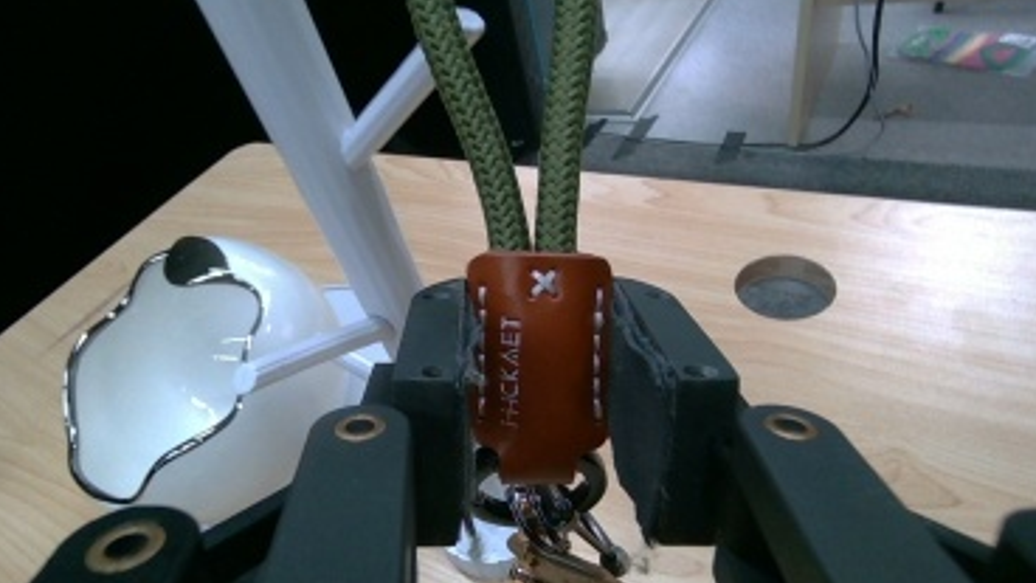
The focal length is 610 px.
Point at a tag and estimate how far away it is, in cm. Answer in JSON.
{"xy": [541, 294], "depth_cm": 9.4}
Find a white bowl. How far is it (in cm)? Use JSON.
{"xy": [184, 446], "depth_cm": 23.1}
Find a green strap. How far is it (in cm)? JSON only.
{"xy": [457, 60], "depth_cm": 10.0}
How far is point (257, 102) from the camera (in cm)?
13.4
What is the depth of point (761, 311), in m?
0.33
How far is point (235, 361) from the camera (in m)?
0.32
